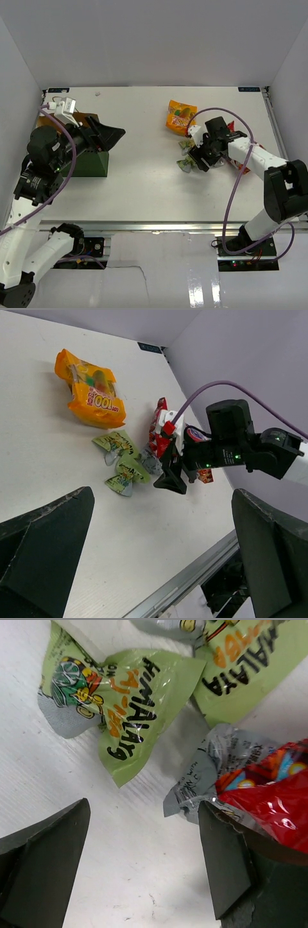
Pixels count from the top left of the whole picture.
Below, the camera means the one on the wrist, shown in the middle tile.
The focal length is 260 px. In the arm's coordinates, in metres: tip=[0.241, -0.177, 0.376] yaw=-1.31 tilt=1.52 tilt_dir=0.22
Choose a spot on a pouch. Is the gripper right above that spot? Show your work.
Pouch: at (90, 397)
Going straight down, the gripper lands at: (12, 584)
Gap right in the image ≈ 0.009 m
Gap up in the image ≈ 0.333 m
Image right, in the arm's axes = (cos(yaw), sin(yaw)) = (cos(-1.31), sin(-1.31)) = (0.258, -0.966)
Image up, in the arm's axes = (-sin(yaw), cos(yaw)) = (0.966, 0.258)
Move = gap right × image right + gap up × image up = 0.009 × (0.258, -0.966) + 0.333 × (0.966, 0.258) = (0.324, 0.077) m
Target = tip + move = (0.241, -0.177) + (0.324, 0.077) = (0.565, -0.100) m
Length of the move = √(0.324² + 0.077²) = 0.333 m
Lined up (within 0.02 m)? 0.333 ≥ 0.02, so no
